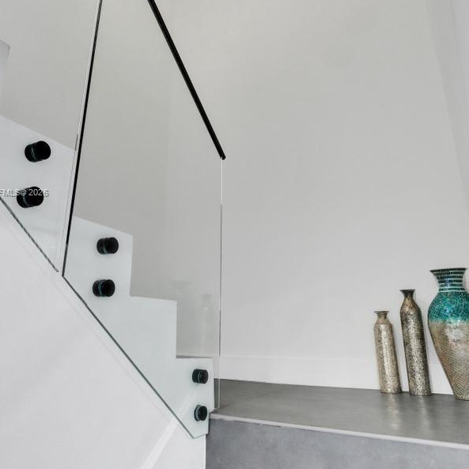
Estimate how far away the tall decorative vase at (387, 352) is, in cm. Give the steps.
Edges: (380, 310), (391, 394)
True size ≈ 41.7 cm
Size in the image = √((391 - 380)² + (394 - 310)²) = 85 px
Focal length ≈ 360 px
Distance = focal length × true size / size in the image = 360 × 41.7 / 85 = 176.6 cm
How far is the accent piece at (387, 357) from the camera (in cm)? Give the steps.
Edges: (380, 310), (391, 394)
True size ≈ 41.8 cm
Size in the image = √((391 - 380)² + (394 - 310)²) = 85 px
Distance = focal length × true size / size in the image = 360 × 41.8 / 85 = 177.0 cm
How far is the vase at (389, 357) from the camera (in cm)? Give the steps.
Edges: (380, 310), (391, 394)
True size ≈ 41.8 cm
Size in the image = √((391 - 380)² + (394 - 310)²) = 85 px
Distance = focal length × true size / size in the image = 360 × 41.8 / 85 = 177.0 cm
